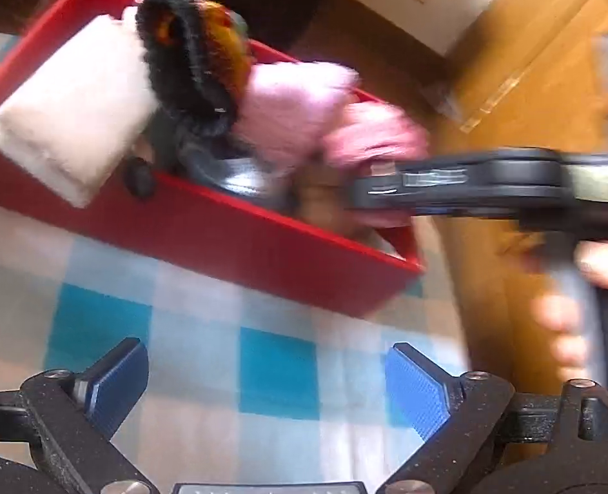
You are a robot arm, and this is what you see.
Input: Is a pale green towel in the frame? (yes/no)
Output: no
Input: Does this frame include the fluffy pink cloth? (yes/no)
Output: yes
Input: Depth-wise, point (297, 414) or point (505, 37): which comes first?
Output: point (297, 414)
Input: I'd like the distance from the camera to point (138, 241). Measure in cm.
Output: 27.7 cm
